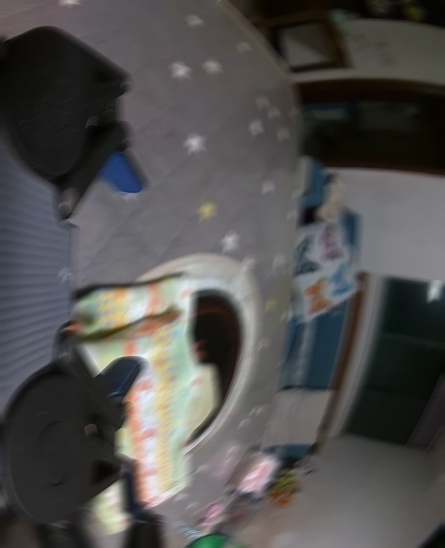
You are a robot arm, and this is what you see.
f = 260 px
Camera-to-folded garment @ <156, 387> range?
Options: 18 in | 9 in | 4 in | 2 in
9 in
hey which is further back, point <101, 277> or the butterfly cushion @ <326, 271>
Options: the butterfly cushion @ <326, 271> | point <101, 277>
the butterfly cushion @ <326, 271>
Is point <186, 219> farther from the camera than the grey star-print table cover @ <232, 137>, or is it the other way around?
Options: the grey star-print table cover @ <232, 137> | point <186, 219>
the grey star-print table cover @ <232, 137>
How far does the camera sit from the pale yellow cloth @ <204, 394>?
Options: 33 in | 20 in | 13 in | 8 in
13 in
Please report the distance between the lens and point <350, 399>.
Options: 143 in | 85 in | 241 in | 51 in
85 in
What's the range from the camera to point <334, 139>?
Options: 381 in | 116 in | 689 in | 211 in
116 in
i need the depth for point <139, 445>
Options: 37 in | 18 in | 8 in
8 in
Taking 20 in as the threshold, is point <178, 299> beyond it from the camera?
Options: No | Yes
No
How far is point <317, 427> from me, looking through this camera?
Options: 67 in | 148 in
67 in
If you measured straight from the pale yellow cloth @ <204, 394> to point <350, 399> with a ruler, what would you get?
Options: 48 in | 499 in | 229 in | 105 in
105 in
